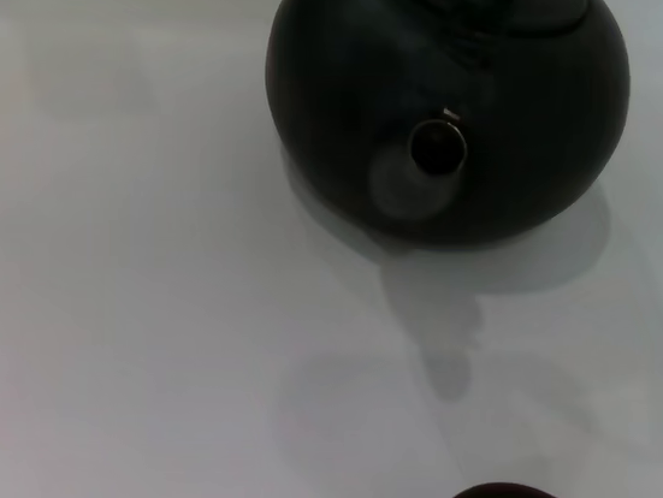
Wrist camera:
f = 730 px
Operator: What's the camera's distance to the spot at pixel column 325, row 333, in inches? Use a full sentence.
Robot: The spot at pixel column 325, row 333 has a depth from the camera of 9.3 in.
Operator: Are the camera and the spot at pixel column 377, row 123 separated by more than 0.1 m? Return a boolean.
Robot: true
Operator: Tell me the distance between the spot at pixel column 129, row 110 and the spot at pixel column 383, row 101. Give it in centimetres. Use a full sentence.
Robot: The spot at pixel column 129, row 110 and the spot at pixel column 383, row 101 sit about 12.1 cm from each other.
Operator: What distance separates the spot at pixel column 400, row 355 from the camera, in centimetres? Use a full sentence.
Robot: The spot at pixel column 400, row 355 sits 23.7 cm from the camera.
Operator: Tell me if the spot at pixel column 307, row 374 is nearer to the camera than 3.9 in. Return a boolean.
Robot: false
